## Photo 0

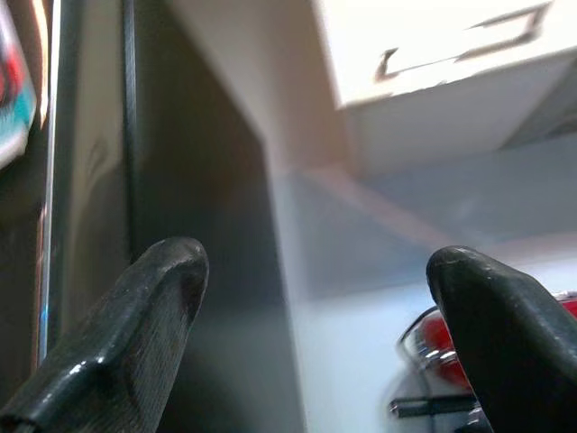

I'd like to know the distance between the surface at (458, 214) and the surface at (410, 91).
0.433 m.
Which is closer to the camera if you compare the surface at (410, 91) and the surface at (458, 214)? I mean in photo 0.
The surface at (410, 91).
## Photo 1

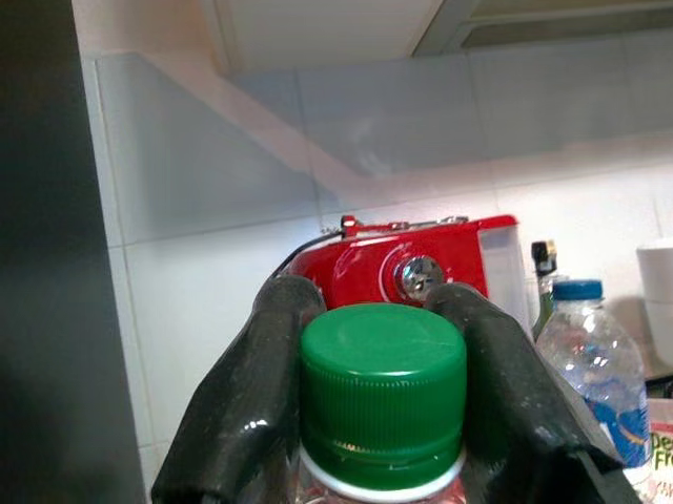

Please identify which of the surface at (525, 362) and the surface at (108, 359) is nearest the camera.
The surface at (525, 362).
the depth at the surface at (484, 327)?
0.072 m.
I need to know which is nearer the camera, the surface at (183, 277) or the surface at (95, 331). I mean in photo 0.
The surface at (95, 331).
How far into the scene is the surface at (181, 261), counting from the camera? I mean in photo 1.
0.624 m.
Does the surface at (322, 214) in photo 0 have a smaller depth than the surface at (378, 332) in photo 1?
No.
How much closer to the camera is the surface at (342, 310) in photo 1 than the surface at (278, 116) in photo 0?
0.796 m.
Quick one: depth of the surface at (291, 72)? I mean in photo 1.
0.665 m.
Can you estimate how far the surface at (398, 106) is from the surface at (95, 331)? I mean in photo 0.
0.492 m.
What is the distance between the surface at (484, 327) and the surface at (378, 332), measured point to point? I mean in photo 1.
0.018 m.
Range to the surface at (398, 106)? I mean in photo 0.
0.490 m.
